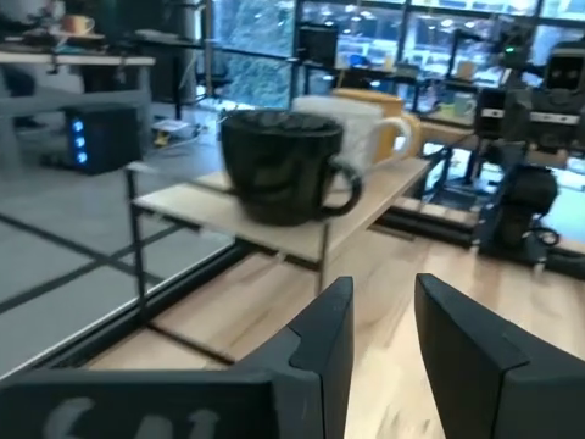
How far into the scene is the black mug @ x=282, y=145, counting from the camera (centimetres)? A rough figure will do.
30 centimetres
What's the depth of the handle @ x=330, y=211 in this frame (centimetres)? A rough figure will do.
35 centimetres
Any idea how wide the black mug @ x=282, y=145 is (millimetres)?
105 millimetres
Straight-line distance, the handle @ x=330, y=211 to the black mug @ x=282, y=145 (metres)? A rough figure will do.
0.08 metres
